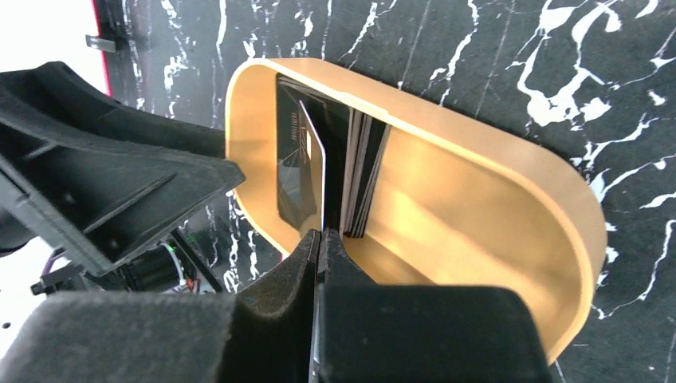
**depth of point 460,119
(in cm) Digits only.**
13

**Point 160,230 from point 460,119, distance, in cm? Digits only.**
16

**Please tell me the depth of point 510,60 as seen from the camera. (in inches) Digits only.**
5

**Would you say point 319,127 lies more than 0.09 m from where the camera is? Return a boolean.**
True

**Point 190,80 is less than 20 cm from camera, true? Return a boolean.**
False

